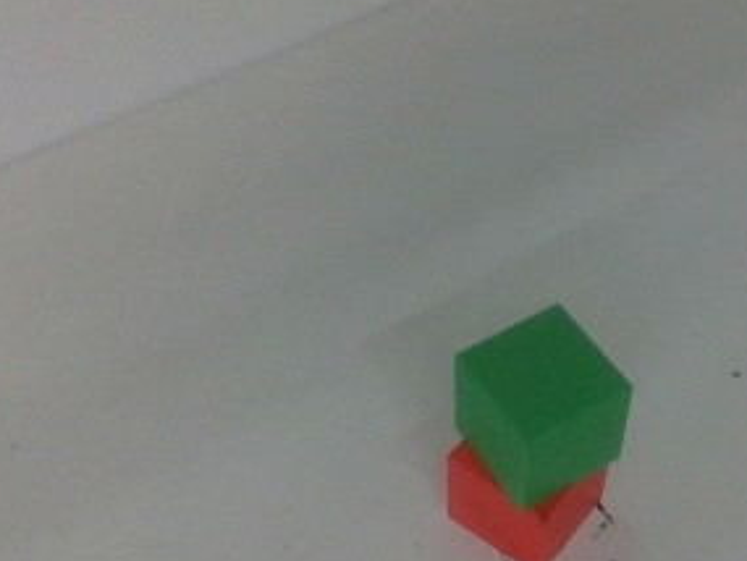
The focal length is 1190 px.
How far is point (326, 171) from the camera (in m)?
0.687
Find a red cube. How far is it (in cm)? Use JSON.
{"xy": [530, 533], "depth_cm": 49.9}
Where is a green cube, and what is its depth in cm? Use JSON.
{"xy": [541, 389], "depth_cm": 45.1}
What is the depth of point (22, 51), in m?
0.638
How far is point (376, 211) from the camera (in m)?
0.668
